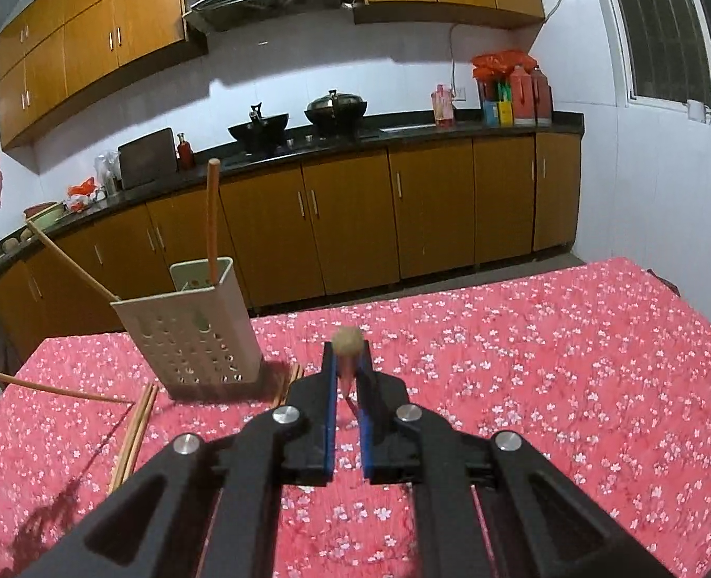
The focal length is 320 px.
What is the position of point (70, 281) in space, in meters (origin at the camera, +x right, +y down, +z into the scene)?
(-1.645, -0.019, 1.323)

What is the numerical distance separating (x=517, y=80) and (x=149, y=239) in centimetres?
211.8

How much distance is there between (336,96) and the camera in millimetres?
1358

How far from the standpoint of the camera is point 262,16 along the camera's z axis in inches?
49.59

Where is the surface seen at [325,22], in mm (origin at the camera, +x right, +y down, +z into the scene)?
(-162, -1538, 1395)

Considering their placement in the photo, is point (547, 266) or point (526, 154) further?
point (547, 266)

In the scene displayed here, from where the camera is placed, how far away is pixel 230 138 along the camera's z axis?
5.417 ft

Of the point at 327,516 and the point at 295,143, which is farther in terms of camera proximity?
the point at 295,143

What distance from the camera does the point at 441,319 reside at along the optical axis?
1.341 feet

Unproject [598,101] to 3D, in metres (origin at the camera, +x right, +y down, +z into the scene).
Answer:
(1.291, -0.956, 1.107)

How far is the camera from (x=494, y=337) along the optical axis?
0.363 metres

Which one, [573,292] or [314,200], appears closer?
[573,292]

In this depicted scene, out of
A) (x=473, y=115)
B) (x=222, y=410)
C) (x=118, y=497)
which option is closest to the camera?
(x=118, y=497)

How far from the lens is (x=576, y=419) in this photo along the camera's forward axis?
235 millimetres

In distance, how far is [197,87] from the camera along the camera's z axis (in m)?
1.468

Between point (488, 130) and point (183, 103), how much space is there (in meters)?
1.713

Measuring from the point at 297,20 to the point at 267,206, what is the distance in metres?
1.195

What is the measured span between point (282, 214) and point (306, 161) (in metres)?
0.254

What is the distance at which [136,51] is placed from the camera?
3.302 feet

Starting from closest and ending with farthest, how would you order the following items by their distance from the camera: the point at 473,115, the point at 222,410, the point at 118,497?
the point at 118,497 → the point at 222,410 → the point at 473,115

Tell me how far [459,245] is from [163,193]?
4.749 ft

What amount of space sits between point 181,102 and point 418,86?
1444 millimetres

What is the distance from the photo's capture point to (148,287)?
1428 millimetres
